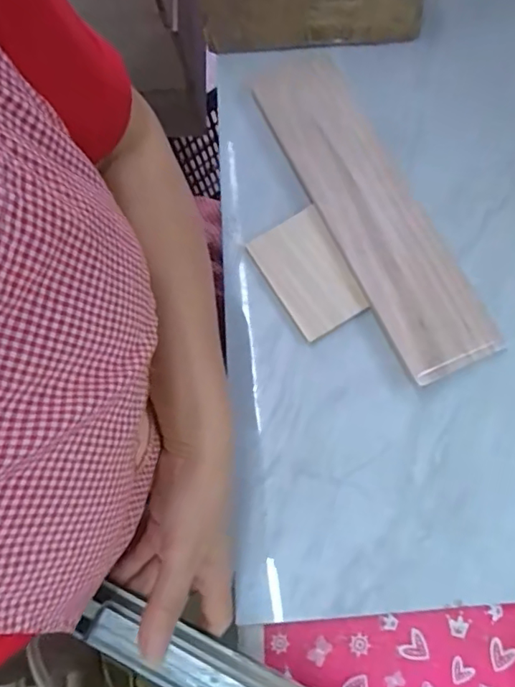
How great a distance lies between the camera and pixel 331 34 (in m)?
0.534

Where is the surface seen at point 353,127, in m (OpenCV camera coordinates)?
(0.095, -0.205, 0.509)

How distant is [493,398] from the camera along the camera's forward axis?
41.7cm

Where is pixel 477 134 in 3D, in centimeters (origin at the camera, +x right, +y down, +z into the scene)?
(22.2, -20.8, 51.8)

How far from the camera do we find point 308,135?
19.62 inches

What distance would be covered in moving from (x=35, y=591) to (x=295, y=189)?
0.380 m

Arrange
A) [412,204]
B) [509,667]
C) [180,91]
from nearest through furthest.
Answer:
[509,667] < [412,204] < [180,91]

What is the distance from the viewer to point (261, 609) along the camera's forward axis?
0.396 metres

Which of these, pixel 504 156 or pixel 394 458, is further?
pixel 504 156

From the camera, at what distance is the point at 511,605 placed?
1.254 ft

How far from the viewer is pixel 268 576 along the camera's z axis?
0.404m

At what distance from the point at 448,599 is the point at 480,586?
2.6 centimetres

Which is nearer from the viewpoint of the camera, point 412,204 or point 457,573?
point 457,573

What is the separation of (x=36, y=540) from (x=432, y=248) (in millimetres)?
373

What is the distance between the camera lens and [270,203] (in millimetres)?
496

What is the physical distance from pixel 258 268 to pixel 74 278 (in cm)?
24.5

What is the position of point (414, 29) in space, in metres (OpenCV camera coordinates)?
(0.157, -0.305, 0.518)

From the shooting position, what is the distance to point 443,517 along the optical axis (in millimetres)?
400

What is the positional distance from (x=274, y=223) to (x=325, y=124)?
109 millimetres

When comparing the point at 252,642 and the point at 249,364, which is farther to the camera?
the point at 249,364

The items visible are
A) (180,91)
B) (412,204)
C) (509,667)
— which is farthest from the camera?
(180,91)

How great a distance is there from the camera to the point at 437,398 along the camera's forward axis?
1.372ft

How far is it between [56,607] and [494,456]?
324 mm
